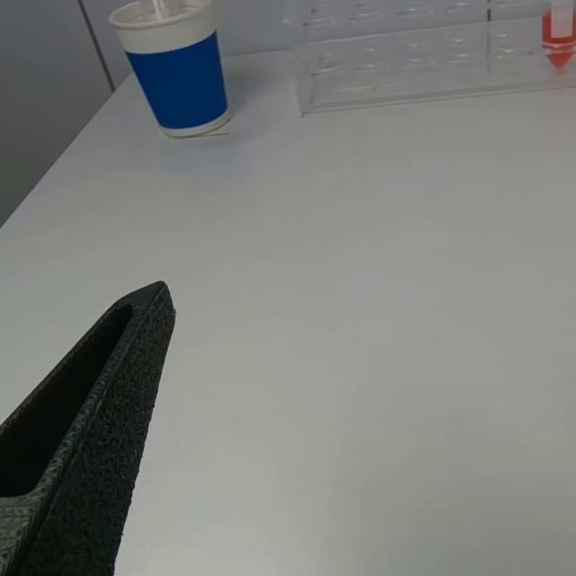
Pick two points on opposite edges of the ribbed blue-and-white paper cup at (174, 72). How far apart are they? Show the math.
Actual size ~ 9.0 cm
Edge pixels: (164, 19), (188, 136)
Size in pixels = sqrt((188 - 164)**2 + (136 - 19)**2) = 119 px
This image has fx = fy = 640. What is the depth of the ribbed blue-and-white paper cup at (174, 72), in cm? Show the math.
Depth = focal length * actual size / size in pixels = 640 * 9.0 / 119 = 48.4 cm
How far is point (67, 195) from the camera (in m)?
0.471
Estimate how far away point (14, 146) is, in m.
0.757
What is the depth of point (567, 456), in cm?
25.0
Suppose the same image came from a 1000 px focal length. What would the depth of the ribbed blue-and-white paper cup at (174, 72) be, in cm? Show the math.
Depth = focal length * actual size / size in pixels = 1000 * 9.0 / 119 = 75.6 cm
